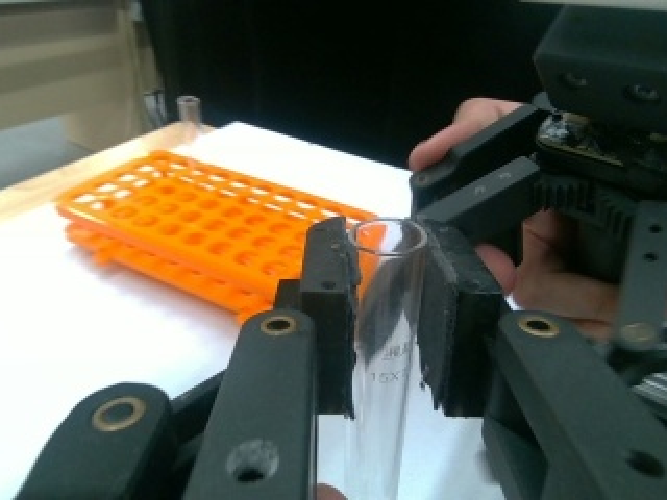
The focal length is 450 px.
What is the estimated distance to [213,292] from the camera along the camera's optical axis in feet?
1.06

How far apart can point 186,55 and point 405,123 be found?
0.75 m

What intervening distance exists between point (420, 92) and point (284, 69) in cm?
43.7

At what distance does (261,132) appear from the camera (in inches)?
24.41

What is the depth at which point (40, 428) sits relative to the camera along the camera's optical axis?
252 millimetres

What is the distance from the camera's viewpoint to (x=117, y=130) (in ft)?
6.20

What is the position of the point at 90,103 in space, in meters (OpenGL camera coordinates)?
(-0.894, 0.541, -1.656)

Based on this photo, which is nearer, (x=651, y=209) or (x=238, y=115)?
(x=651, y=209)

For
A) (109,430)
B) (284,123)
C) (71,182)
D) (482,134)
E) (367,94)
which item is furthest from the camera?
(284,123)

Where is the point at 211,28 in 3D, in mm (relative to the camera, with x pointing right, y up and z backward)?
(-371, 675, -1371)

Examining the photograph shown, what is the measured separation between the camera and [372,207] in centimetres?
47.5

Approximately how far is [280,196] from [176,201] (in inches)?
3.40

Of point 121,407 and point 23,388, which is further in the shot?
point 23,388

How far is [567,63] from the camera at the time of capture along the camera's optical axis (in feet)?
0.39

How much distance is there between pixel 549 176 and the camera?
0.15 metres

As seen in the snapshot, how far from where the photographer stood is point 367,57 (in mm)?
1136

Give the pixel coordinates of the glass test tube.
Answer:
[384,353]

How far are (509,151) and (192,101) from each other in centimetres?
28.9
